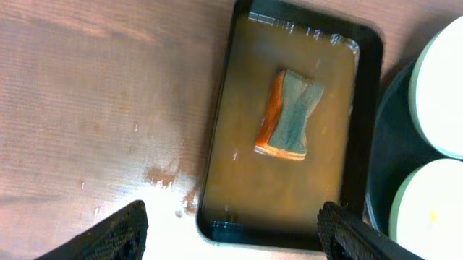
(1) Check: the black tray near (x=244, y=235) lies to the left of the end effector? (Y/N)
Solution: N.
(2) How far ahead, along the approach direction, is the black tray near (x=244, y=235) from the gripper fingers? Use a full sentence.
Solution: The remaining forward travel before the fingers are even with the black tray near (x=244, y=235) is 119 mm.
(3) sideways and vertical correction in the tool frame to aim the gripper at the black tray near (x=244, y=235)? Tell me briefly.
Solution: You'd move 14 mm to the right and 155 mm down.
